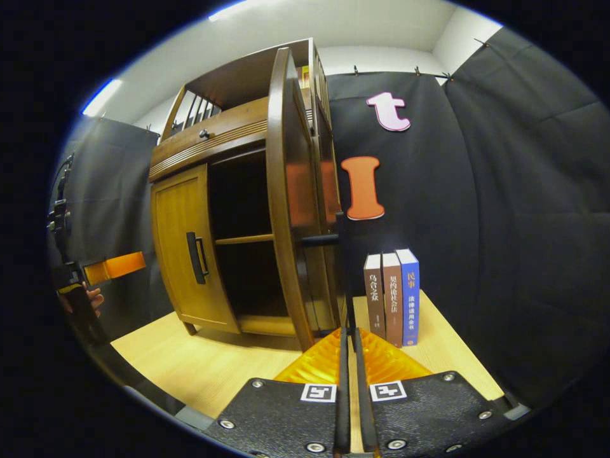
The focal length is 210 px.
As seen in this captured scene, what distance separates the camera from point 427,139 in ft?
2.58

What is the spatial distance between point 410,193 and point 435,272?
1.484 feet

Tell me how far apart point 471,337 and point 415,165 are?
1.16 meters

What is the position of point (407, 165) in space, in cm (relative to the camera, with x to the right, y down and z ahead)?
(47.0, -34.9, 82.9)

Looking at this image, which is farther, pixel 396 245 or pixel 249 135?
pixel 396 245

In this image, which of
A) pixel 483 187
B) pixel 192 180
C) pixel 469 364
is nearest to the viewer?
pixel 469 364

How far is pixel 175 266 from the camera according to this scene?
0.54m

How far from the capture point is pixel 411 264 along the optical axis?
39.7cm

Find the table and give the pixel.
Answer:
(211, 369)

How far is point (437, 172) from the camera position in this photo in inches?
31.01

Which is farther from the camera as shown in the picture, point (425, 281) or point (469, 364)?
point (425, 281)

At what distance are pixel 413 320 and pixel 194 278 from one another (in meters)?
0.61

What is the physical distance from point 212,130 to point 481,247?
4.127 feet

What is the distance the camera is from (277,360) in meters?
0.46

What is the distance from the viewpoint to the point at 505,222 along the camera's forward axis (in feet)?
2.00

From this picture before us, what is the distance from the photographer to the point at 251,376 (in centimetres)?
38.4

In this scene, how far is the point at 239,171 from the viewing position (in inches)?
24.04

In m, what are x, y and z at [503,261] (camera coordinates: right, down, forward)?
(0.942, 0.178, 0.618)
